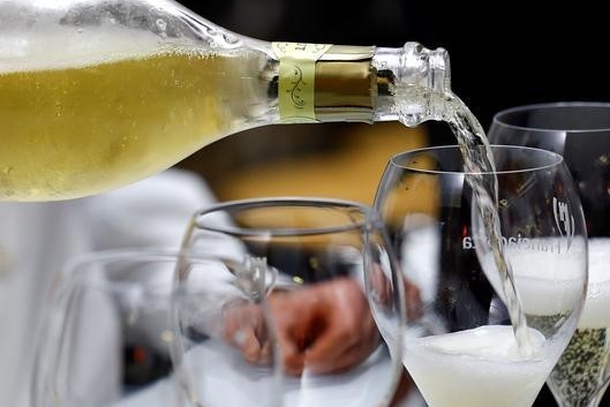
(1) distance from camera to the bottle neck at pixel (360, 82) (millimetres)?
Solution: About 761 mm.
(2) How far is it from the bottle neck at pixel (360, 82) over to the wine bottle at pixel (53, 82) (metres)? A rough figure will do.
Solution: About 0.14 m.
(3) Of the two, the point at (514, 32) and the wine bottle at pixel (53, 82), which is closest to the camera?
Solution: The wine bottle at pixel (53, 82).
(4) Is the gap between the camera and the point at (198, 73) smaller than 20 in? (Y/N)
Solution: N.
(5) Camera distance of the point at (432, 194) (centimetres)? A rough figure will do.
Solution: About 77 cm.
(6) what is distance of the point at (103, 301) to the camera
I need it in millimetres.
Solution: About 777 mm.
